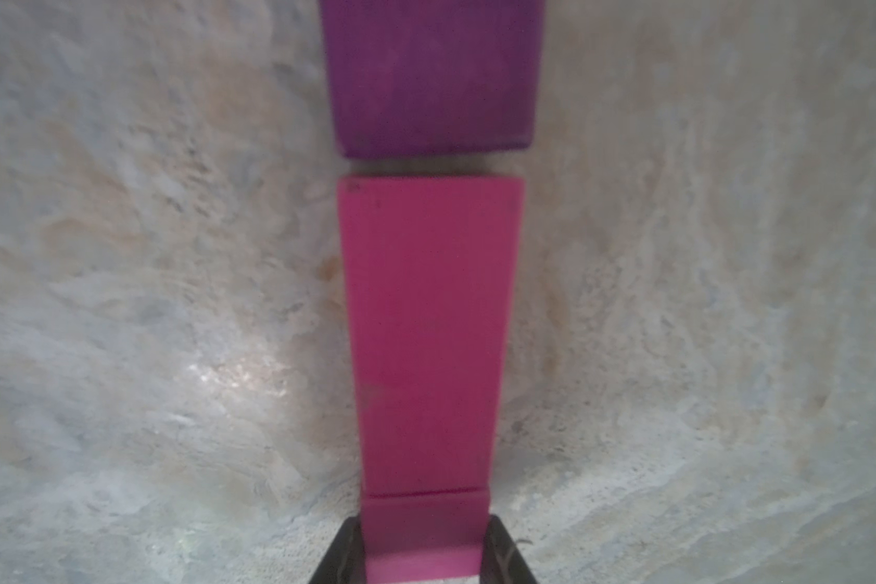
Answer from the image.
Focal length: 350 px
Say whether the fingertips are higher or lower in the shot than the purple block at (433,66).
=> lower
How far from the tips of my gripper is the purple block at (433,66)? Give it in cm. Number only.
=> 9.6
